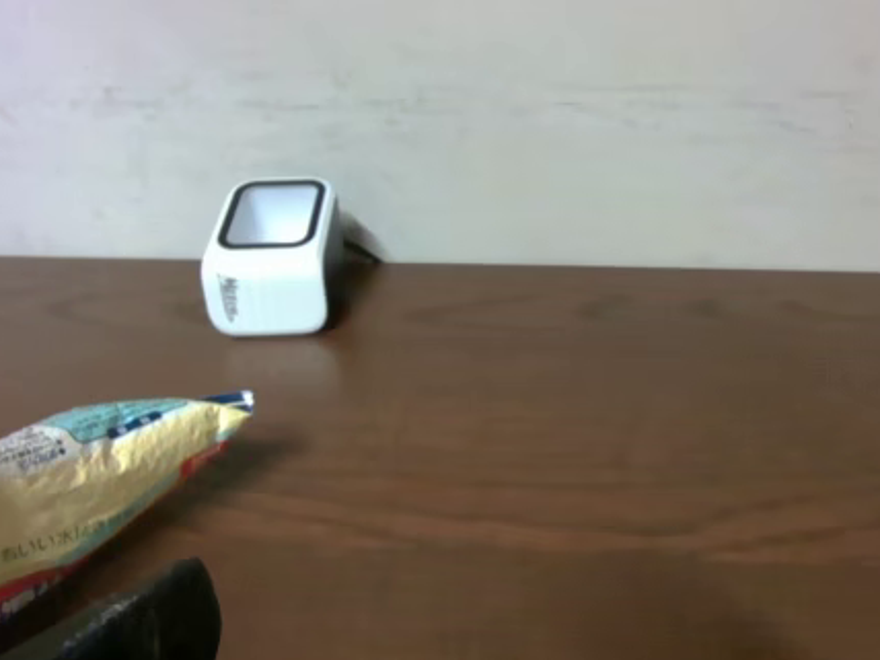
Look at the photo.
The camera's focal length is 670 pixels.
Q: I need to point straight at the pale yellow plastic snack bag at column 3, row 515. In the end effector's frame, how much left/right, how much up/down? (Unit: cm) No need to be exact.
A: Left by 20 centimeters / down by 8 centimeters
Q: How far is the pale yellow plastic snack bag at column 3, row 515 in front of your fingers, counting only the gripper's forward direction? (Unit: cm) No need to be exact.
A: 13 centimeters
